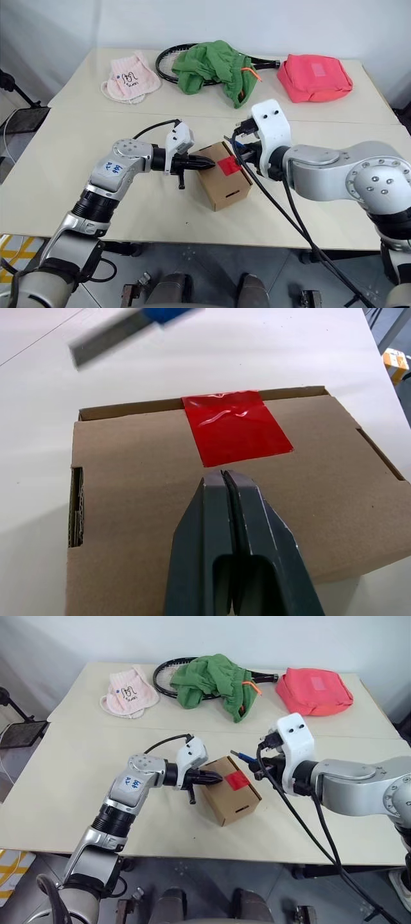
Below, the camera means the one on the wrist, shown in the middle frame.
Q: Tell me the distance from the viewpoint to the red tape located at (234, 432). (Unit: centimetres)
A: 12.9 cm
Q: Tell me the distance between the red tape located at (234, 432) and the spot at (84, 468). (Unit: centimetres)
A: 7.2 cm
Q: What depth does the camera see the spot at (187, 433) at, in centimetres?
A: 12.5 cm
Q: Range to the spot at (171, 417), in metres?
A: 0.131 m
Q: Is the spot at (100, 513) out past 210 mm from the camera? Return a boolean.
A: False
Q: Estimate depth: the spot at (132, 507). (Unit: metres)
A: 0.098 m
